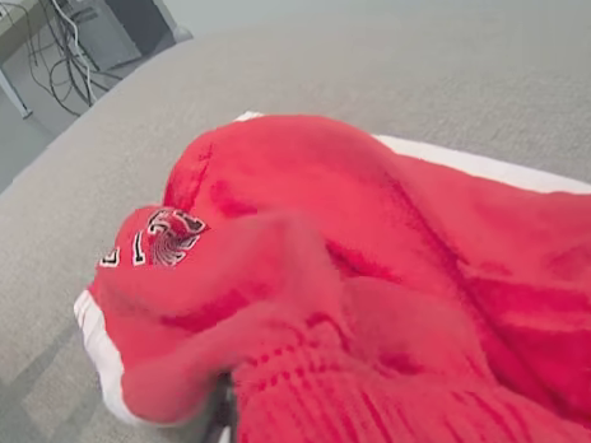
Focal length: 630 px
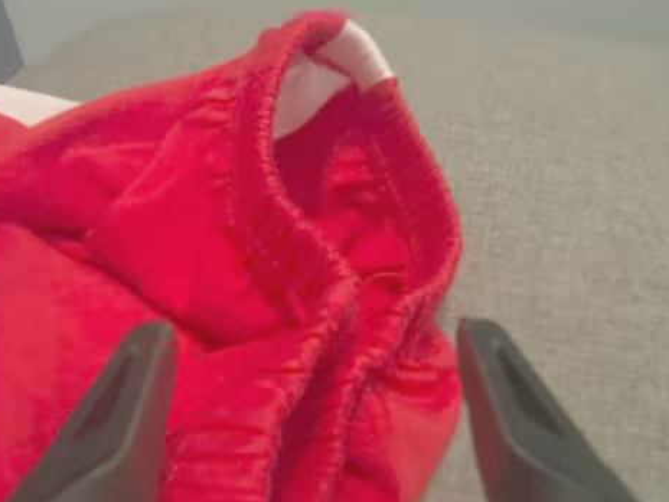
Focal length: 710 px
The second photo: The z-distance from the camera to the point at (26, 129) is 0.169 m.
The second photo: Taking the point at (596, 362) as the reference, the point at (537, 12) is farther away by 0.409 m.
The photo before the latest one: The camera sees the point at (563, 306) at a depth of 0.173 m.
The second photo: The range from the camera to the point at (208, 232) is 0.150 m.
